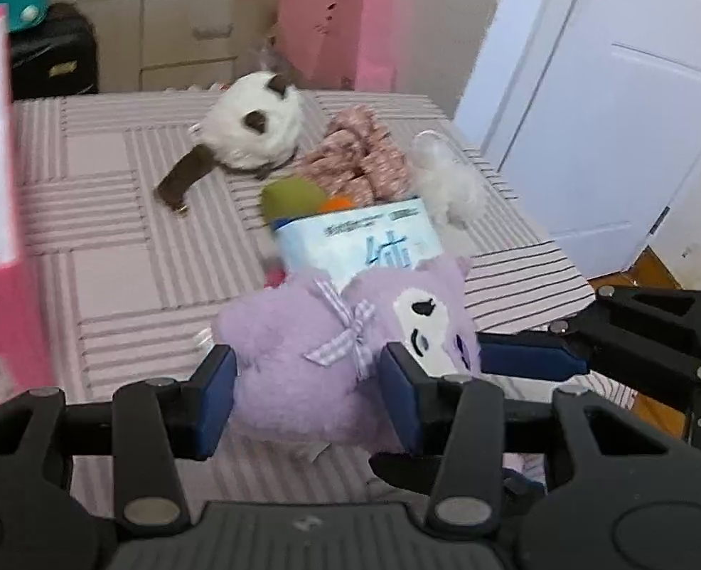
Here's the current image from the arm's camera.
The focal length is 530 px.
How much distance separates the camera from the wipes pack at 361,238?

325 mm

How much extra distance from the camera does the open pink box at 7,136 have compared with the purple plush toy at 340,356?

60 mm

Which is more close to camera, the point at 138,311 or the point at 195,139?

The point at 138,311

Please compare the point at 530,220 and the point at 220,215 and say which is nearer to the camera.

The point at 220,215

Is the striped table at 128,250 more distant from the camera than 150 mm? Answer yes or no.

Yes

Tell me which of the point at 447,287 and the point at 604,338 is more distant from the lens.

The point at 447,287

